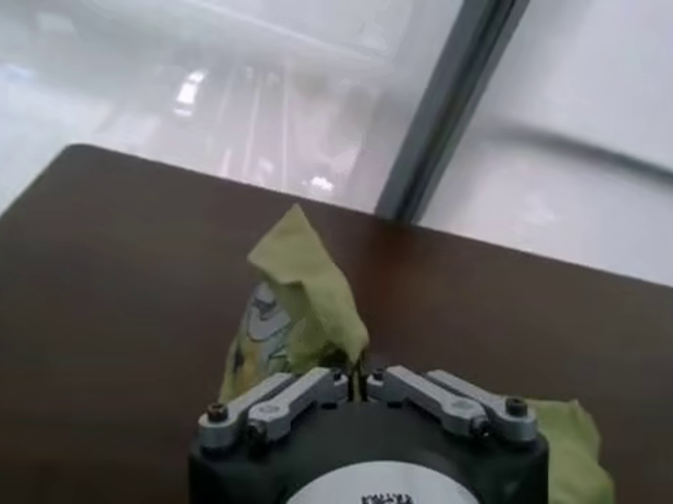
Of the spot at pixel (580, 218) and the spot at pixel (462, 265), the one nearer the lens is the spot at pixel (462, 265).
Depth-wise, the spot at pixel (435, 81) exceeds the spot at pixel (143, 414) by 34 cm.
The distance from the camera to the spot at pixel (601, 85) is 69 cm.
